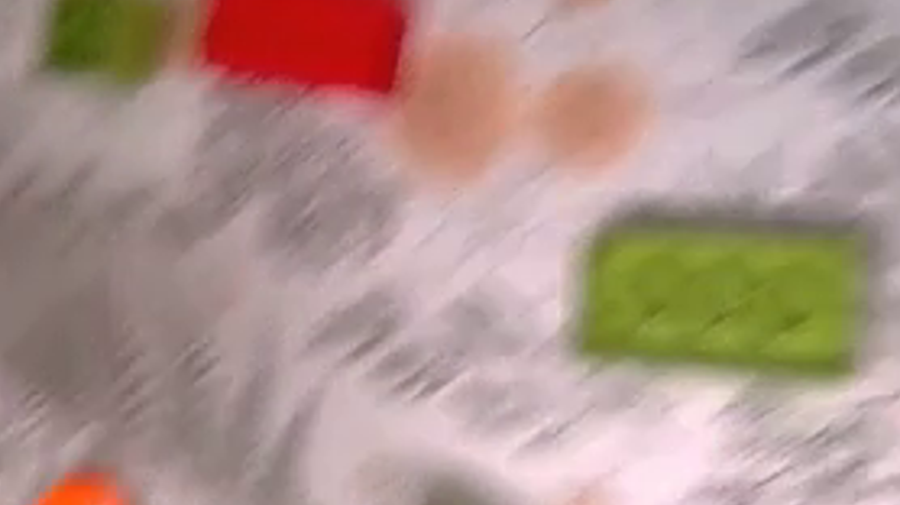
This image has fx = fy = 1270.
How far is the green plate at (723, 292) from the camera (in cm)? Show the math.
Real size ≈ 6.7 cm
Edge pixels: (576, 275), (866, 305)
Size in the image = √((866 − 576)² + (305 − 275)²) = 292 px
Distance = focal length × real size ÷ size in the image = 1270 × 6.7 ÷ 292 = 29.1 cm
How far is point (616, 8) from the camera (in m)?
0.330
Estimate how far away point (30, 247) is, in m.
0.436
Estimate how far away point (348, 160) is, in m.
0.368
